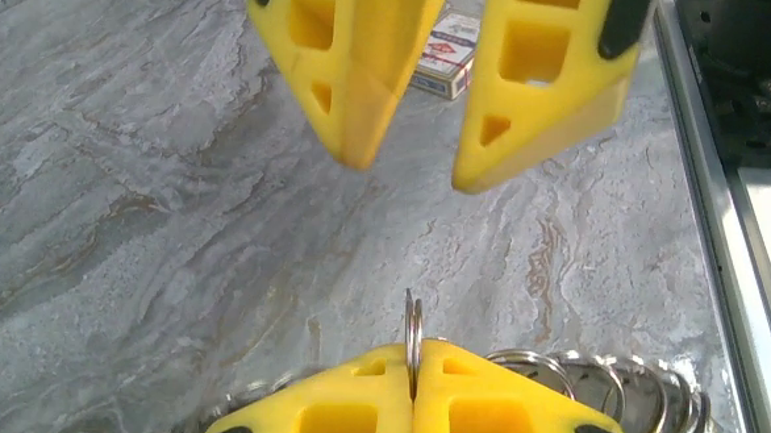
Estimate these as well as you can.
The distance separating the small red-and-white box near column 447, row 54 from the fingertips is 32.9 centimeters.
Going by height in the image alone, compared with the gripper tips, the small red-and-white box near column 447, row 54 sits higher.
